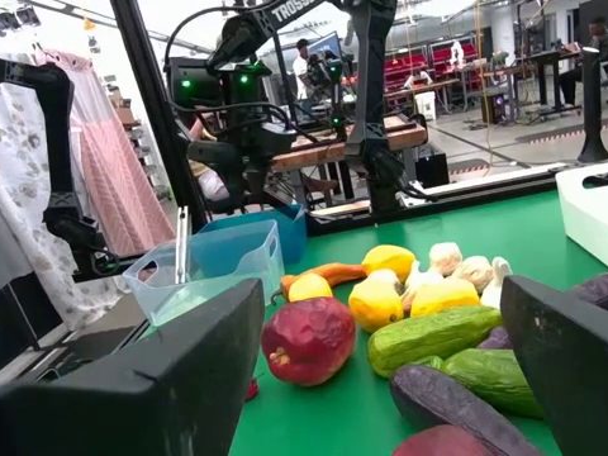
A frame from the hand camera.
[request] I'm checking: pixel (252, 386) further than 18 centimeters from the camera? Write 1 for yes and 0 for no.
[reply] 1
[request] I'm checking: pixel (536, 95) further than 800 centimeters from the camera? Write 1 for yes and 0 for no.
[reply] 0
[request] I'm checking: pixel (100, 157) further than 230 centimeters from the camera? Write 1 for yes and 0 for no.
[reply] 1
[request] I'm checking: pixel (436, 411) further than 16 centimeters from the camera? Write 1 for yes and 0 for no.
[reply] 1
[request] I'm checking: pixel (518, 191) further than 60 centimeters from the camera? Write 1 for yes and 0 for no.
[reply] 1
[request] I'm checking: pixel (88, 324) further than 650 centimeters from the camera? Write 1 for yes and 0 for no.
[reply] 0
